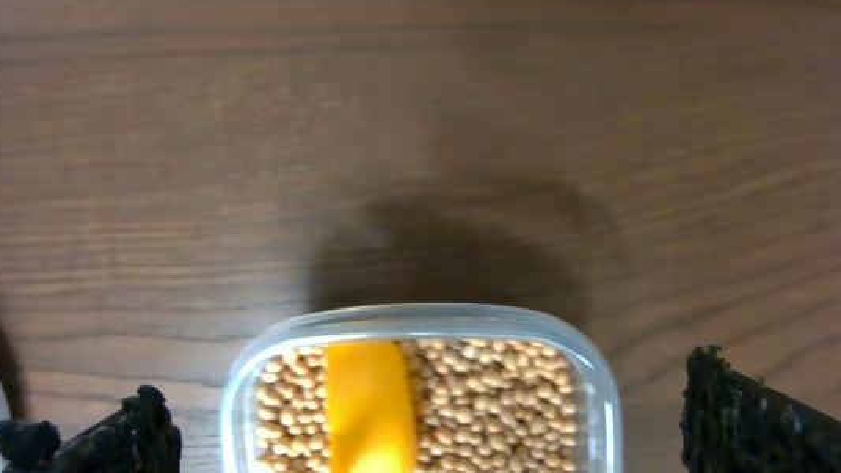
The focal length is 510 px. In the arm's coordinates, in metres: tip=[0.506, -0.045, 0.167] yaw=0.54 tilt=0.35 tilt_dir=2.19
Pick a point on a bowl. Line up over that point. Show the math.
Bowl: at (407, 321)
Spot straight below the gripper: (419, 304)
Gap right in the picture ≈ -0.005 m
Gap up in the picture ≈ -0.006 m
Picture right, in the arm's axes = (cos(yaw), sin(yaw)) = (cos(0.54), sin(0.54)) = (0.858, 0.514)
Picture up, in the arm's axes = (-sin(yaw), cos(yaw)) = (-0.514, 0.858)
Move = gap right × picture right + gap up × picture up = -0.005 × (0.858, 0.514) + (-0.006) × (-0.514, 0.858) = (-0.001, -0.008) m
Target = tip + move = (0.506, -0.045) + (-0.001, -0.008) = (0.505, -0.053) m
Length of the move = √((-0.001)² + (-0.008)²) = 0.008 m
Already lined up (within 0.02 m)? 0.008 < 0.02, so yes
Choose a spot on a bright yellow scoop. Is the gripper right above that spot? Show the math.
Bright yellow scoop: at (369, 403)
Spot straight below the gripper: (419, 304)
Gap right in the picture ≈ -0.019 m
Gap up in the picture ≈ -0.036 m
Picture right, in the arm's axes = (cos(yaw), sin(yaw)) = (cos(0.54), sin(0.54)) = (0.858, 0.514)
Picture up, in the arm's axes = (-sin(yaw), cos(yaw)) = (-0.514, 0.858)
Move = gap right × picture right + gap up × picture up = -0.019 × (0.858, 0.514) + (-0.036) × (-0.514, 0.858) = (0.002, -0.041) m
Target = tip + move = (0.506, -0.045) + (0.002, -0.041) = (0.508, -0.086) m
Length of the move = √(0.002² + (-0.041)²) = 0.041 m
Lined up (within 0.02 m)? 0.041 ≥ 0.02, so no
